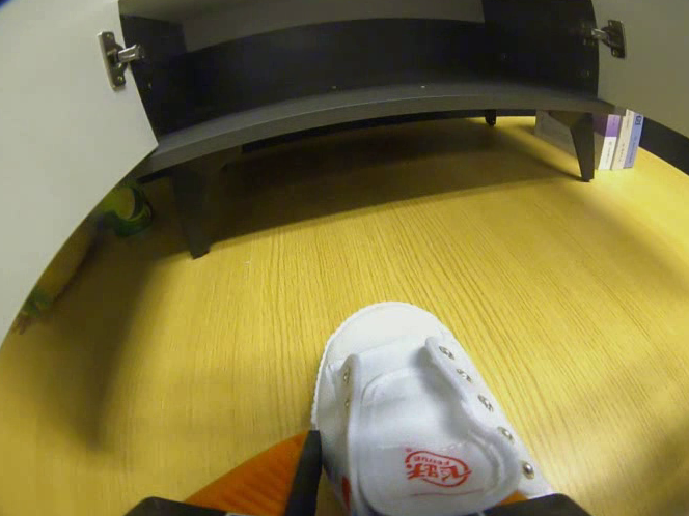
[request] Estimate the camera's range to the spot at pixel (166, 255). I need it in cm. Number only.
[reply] 30.8
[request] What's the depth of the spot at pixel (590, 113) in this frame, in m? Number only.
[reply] 0.254
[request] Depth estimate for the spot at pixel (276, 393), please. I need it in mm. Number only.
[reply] 176
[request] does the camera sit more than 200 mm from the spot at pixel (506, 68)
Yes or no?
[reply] yes
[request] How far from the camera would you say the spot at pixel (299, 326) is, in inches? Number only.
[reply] 8.4
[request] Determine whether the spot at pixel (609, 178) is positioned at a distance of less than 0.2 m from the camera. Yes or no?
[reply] no
